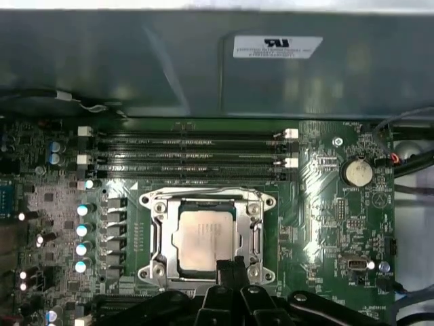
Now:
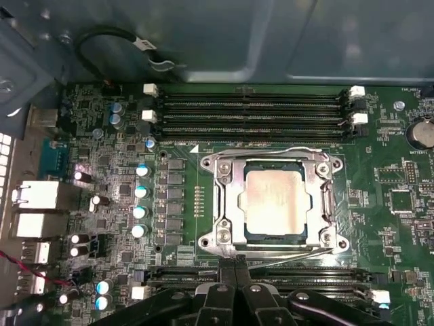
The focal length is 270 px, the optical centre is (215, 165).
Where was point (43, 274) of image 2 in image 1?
out of view
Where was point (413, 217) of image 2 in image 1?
[337, 252]
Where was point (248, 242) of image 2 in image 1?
[181, 275]
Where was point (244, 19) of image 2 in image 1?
[158, 84]
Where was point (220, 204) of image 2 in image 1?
[157, 240]
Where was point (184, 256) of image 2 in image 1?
[125, 285]
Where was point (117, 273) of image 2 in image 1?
[66, 300]
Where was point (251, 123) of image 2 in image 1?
[188, 162]
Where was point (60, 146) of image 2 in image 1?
[4, 184]
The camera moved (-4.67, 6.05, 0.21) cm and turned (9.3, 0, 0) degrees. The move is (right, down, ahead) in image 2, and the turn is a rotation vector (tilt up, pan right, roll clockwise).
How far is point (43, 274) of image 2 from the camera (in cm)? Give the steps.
In image 1: out of view, so can't triangulate
Depth by eye ≈ 16.5 cm
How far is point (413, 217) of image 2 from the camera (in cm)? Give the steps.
In image 1: (337, 252)
Lens distortion: small
Without the rotation = (337, 252) rotated by (-9.3, 0, 0) degrees = (346, 304)
Parallax in y = 304 - 217 = 87 px
Pixels from centre = 304 - 165 = 139 px
Depth = (focal length · move down - pixels from centre · move ahead) / parallax = (270 · 6.05 - 139 · 0.21) / 87 = (1633.5 - 29.19) / 87 = 1604.31 / 87 = 18.4 cm
